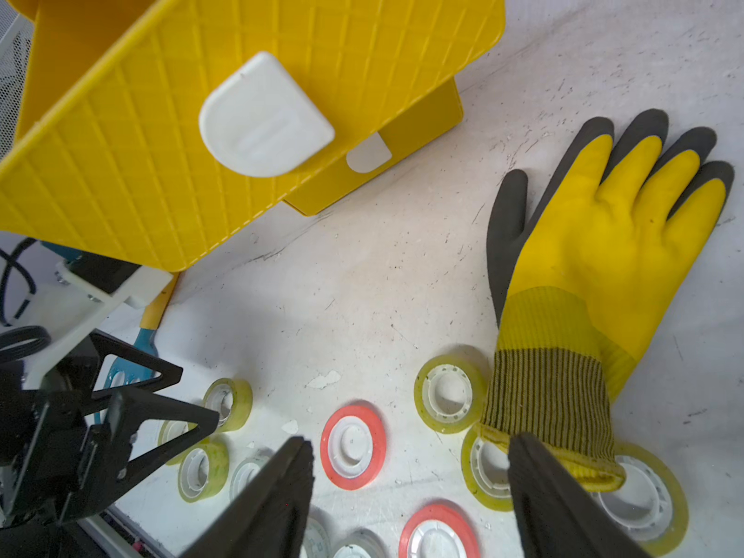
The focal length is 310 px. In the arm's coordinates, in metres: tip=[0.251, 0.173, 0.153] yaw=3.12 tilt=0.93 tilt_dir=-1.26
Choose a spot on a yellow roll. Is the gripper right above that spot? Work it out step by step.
Yellow roll: pixel (228, 398)
Going straight down, the gripper lands at: (471, 435)
Error right in the picture ≈ -0.242 m
Error up in the picture ≈ 0.020 m
Picture right, in the arm's axes = (cos(yaw), sin(yaw)) = (cos(3.12), sin(3.12)) = (-1.000, 0.022)
Picture up, in the arm's axes = (-sin(yaw), cos(yaw)) = (-0.022, -1.000)
Move = error right × picture right + error up × picture up = -0.242 × (-1.000, 0.022) + 0.020 × (-0.022, -1.000) = (0.242, -0.025) m
Goal = tip + move = (0.251, 0.173) + (0.242, -0.025) = (0.493, 0.148) m
Length of the move = √(0.242² + (-0.025)²) = 0.243 m
Lined up (within 0.02 m)? 0.243 ≥ 0.02, so no
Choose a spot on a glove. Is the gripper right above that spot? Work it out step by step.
Glove: pixel (587, 268)
Going straight down, the gripper lands at: (471, 435)
Error right in the picture ≈ 0.073 m
Error up in the picture ≈ 0.087 m
Picture right, in the arm's axes = (cos(yaw), sin(yaw)) = (cos(3.12), sin(3.12)) = (-1.000, 0.022)
Picture up, in the arm's axes = (-sin(yaw), cos(yaw)) = (-0.022, -1.000)
Move = error right × picture right + error up × picture up = 0.073 × (-1.000, 0.022) + 0.087 × (-0.022, -1.000) = (-0.075, -0.085) m
Goal = tip + move = (0.251, 0.173) + (-0.075, -0.085) = (0.176, 0.088) m
Length of the move = √((-0.075)² + (-0.085)²) = 0.113 m
Lined up (within 0.02 m)? 0.113 ≥ 0.02, so no
